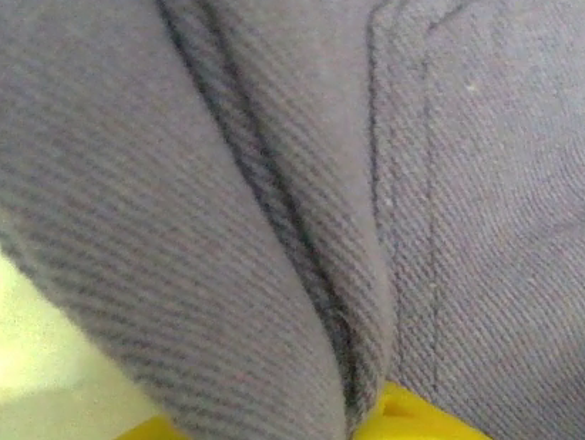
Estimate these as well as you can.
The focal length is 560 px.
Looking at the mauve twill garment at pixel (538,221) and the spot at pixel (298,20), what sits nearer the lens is the spot at pixel (298,20).
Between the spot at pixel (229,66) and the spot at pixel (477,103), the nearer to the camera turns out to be the spot at pixel (229,66).
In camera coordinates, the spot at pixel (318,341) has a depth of 6.9cm.
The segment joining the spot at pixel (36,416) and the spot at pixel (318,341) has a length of 5.0cm.
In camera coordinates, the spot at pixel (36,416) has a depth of 8.9cm.
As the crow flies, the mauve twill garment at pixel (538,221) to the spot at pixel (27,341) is 9.5cm.
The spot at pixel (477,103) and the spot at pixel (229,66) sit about 5.3cm from each other.
